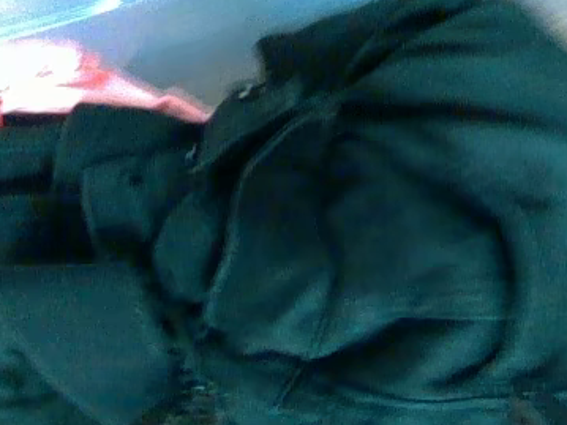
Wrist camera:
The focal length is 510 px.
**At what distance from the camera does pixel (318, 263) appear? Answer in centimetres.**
19.1 centimetres

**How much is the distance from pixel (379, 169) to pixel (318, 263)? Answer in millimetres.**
46 millimetres

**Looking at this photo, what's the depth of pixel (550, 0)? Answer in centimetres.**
30.7 centimetres

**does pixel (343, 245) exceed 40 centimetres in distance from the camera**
no

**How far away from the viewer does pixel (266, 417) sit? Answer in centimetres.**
18.9 centimetres

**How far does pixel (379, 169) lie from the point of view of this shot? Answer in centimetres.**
20.5 centimetres

